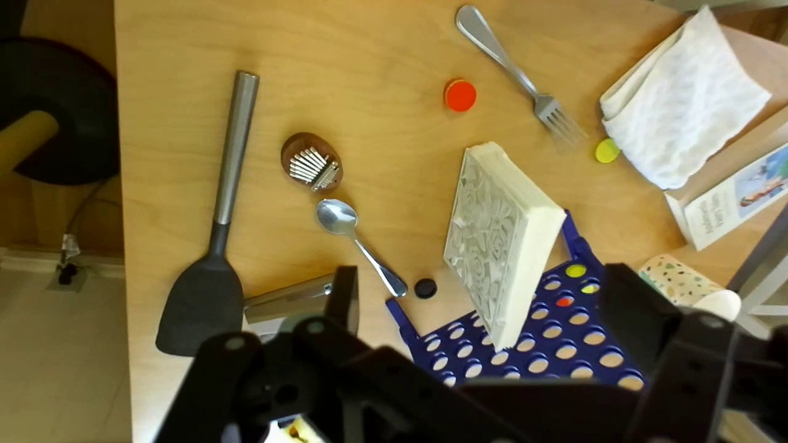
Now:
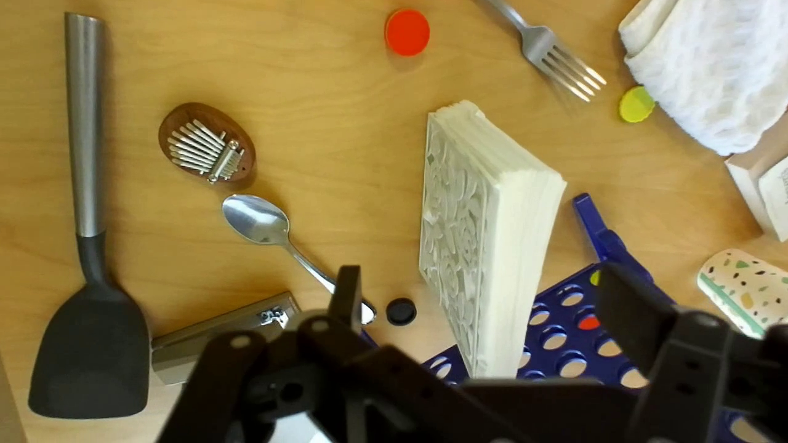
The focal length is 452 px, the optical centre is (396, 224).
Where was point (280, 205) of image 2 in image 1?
[353, 207]
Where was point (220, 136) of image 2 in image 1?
[325, 158]
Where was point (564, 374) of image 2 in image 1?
[545, 335]
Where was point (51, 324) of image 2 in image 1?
[174, 285]
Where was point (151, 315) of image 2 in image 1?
[245, 282]
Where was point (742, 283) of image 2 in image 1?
[668, 279]
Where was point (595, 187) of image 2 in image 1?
[573, 205]
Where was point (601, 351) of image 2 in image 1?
[571, 320]
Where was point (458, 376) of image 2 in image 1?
[471, 338]
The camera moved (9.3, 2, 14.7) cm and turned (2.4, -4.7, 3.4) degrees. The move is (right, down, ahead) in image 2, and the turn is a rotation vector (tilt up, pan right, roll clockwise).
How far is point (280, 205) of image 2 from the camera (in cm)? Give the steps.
In image 1: (353, 207)
Lens distortion: small
Corrected for the turn = (353, 207) rotated by (-2.4, 4.7, -3.4) degrees = (390, 227)
Disparity in x = 390 − 280 = 110 px
Pixels from centre = 390 − 396 = -6 px
Depth = (focal length × move right − pixels from centre × move ahead) ÷ disparity = (452 × 9.3 − (-6) × 14.7) ÷ 110 = (4203.6 − (-88.2)) ÷ 110 = 4291.8 ÷ 110 = 39.0 cm
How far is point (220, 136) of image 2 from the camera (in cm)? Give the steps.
In image 1: (325, 158)
Lens distortion: small
Corrected for the turn = (325, 158) rotated by (-2.4, 4.7, -3.4) degrees = (360, 181)
Disparity in x = 360 − 220 = 140 px
Pixels from centre = 360 − 396 = -36 px
Depth = (focal length × move right − pixels from centre × move ahead) ÷ disparity = (452 × 9.3 − (-36) × 14.7) ÷ 140 = (4203.6 − (-529.2)) ÷ 140 = 4732.8 ÷ 140 = 33.8 cm
